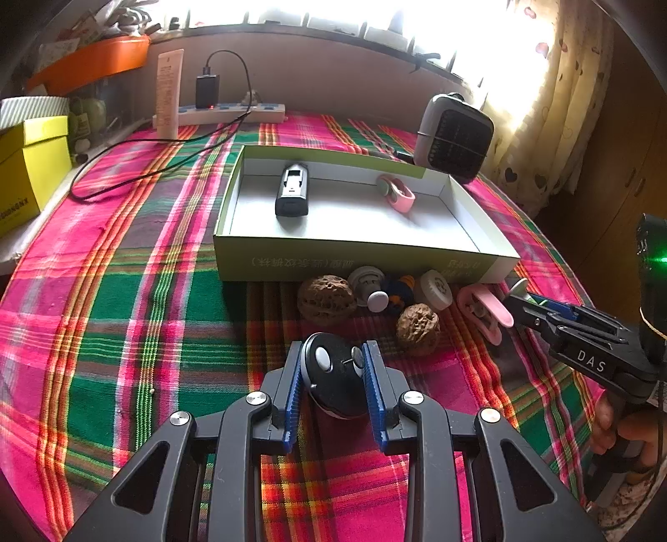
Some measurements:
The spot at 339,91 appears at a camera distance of 19 in.
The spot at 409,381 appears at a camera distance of 5 in.
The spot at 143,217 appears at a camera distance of 7 in.
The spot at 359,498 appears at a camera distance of 3 in.
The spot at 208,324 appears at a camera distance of 5 in.
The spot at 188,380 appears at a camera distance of 4 in.
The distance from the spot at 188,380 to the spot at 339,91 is 25 in.
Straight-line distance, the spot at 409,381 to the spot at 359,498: 3 in.
